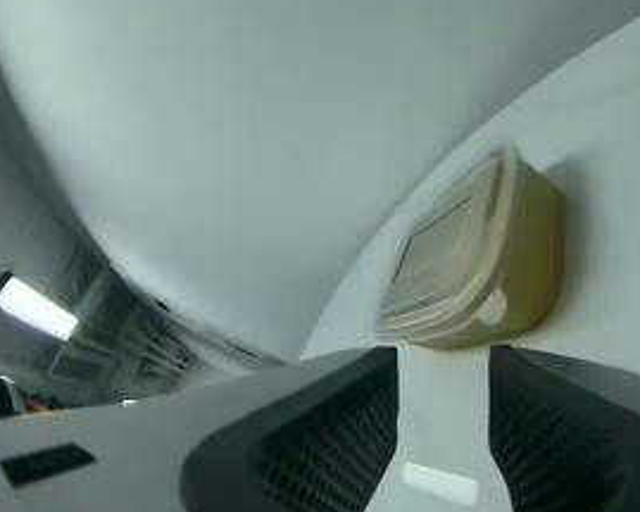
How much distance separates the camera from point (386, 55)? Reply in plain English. Estimated at 405 mm.
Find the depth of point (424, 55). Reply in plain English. Roughly 378 mm.
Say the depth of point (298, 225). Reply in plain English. Roughly 914 mm.
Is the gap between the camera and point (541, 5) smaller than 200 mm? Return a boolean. False
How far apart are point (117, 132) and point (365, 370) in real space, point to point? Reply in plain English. 1099 mm or so.
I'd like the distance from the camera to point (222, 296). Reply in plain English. I'd say 1934 mm.
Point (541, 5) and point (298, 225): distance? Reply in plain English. Just about 731 mm.
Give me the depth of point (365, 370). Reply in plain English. Looks like 101 mm.
